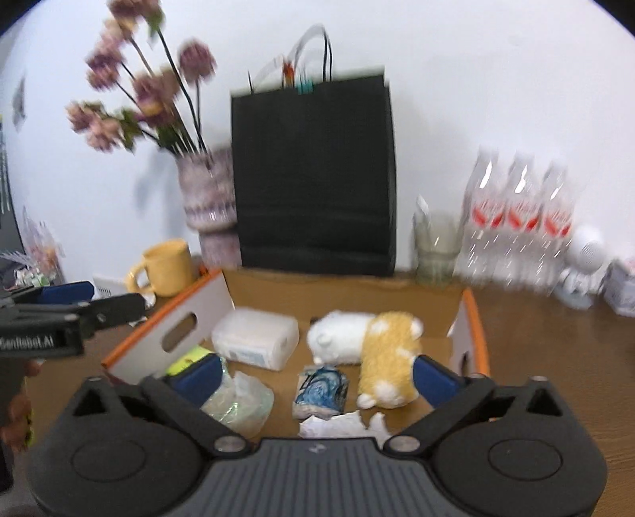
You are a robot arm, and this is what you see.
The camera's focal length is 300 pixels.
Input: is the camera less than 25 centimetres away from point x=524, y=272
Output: No
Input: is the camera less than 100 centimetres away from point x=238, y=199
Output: Yes
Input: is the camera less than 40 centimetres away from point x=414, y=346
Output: Yes
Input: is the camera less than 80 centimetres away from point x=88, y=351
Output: Yes
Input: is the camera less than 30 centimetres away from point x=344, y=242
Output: No
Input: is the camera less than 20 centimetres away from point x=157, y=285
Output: No
